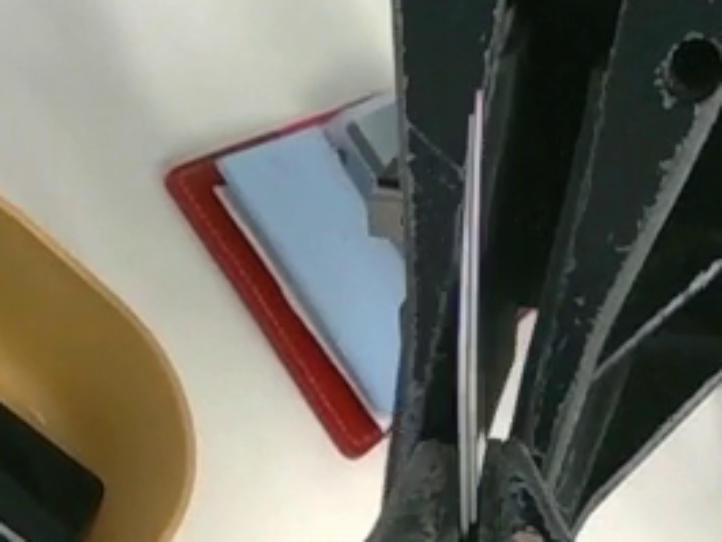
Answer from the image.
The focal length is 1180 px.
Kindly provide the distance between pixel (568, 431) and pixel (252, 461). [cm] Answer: 18.3 cm
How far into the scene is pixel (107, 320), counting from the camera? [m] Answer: 0.271 m
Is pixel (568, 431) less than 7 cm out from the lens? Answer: no
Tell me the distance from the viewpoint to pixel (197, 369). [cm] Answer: 33.5 cm
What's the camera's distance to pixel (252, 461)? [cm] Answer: 33.2 cm
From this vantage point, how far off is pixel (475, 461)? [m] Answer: 0.130 m
